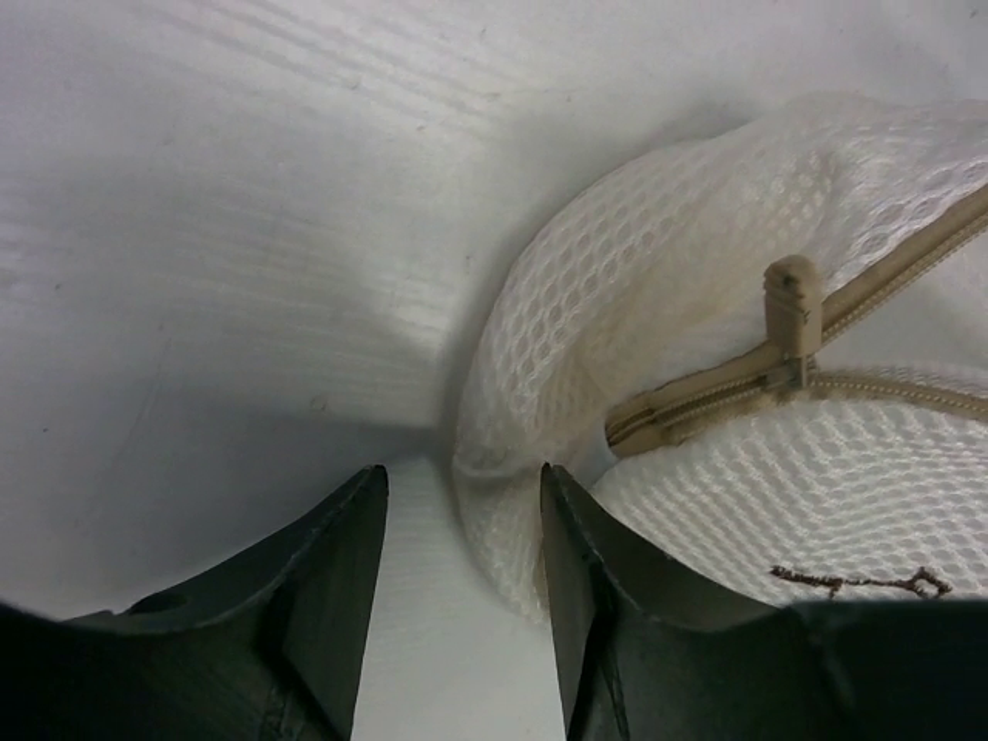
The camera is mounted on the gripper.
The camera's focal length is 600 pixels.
Relative to the jaws, the side-to-side position of the bag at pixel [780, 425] is 6.9cm to the right.
The depth of the bag is 13.2cm.
